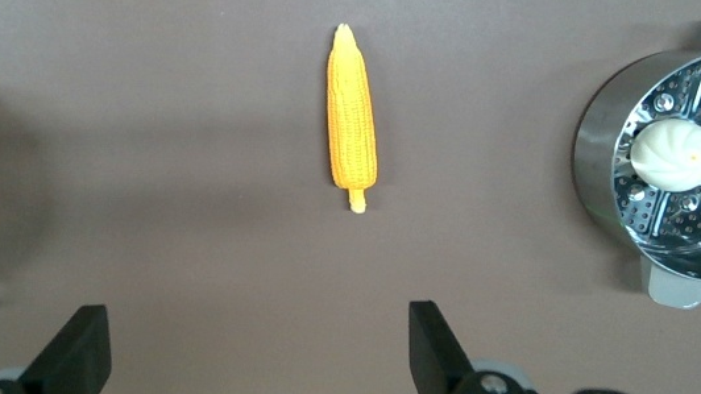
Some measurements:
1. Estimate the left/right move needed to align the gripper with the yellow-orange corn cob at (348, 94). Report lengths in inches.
2.8 right
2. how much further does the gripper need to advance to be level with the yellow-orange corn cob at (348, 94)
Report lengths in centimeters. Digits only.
39.1
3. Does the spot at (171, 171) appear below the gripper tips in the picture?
no
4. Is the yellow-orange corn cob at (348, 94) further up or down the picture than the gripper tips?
up
